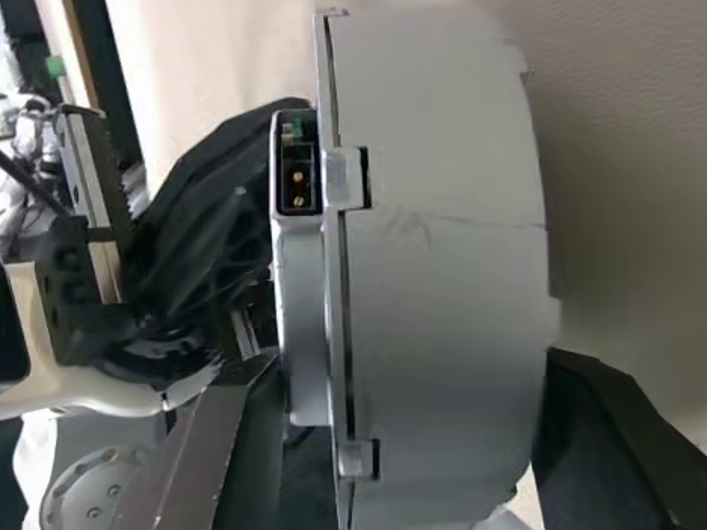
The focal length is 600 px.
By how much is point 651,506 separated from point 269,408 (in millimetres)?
50

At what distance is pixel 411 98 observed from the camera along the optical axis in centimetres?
8.7

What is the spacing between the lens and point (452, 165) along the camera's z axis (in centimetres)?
8.2

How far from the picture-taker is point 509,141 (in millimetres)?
85

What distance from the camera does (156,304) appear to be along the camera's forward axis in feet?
0.530

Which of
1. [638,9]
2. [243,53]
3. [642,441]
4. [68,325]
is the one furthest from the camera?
[243,53]

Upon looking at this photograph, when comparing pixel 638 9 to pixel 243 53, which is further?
pixel 243 53

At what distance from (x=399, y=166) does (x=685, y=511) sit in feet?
0.174

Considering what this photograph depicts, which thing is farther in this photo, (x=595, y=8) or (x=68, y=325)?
(x=68, y=325)

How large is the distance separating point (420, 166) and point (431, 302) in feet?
0.061

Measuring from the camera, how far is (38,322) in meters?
0.167

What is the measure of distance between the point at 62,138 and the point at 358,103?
131 mm

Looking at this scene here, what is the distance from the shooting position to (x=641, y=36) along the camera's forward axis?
94 mm

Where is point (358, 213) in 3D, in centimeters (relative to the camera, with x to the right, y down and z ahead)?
(0.1, -0.7, 7.9)

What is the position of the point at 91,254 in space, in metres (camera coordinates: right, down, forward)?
(-0.073, -0.003, 0.163)

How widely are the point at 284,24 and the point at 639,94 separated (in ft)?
0.455

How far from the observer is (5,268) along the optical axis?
6.50 inches

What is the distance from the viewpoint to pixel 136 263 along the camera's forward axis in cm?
16.4

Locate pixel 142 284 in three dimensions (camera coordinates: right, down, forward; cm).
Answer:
(-5.8, 0.5, 16.1)

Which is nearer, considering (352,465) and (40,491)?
(352,465)

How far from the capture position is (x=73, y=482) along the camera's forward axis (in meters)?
0.261

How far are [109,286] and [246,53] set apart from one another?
121 millimetres

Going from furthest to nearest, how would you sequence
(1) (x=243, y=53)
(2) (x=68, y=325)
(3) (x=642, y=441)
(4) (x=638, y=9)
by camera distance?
1. (1) (x=243, y=53)
2. (2) (x=68, y=325)
3. (4) (x=638, y=9)
4. (3) (x=642, y=441)
